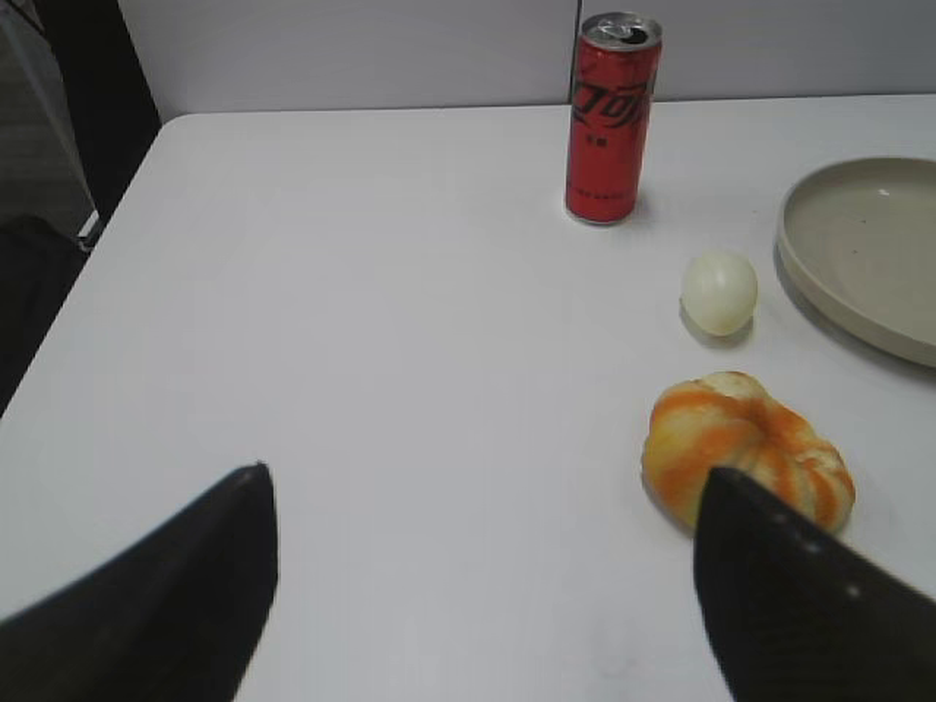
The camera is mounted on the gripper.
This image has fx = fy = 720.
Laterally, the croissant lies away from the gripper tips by 13.3 centimetres right.
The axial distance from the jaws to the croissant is 21.6 centimetres.
